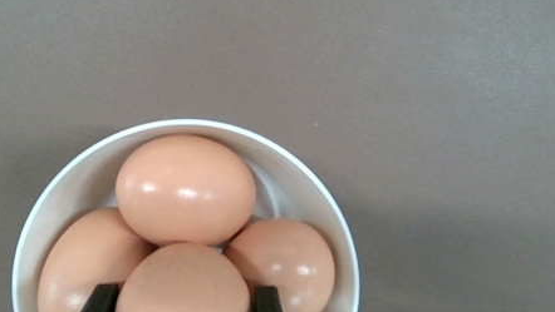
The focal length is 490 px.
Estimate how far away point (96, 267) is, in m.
0.160
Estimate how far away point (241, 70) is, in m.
0.206
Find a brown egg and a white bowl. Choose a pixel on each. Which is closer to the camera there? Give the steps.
Brown egg: at (185, 187), depth ≈ 15.6 cm
White bowl: at (290, 191), depth ≈ 18.7 cm
Comparison: 15.6 < 18.7
Closer to the camera: brown egg
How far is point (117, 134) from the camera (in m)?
0.159
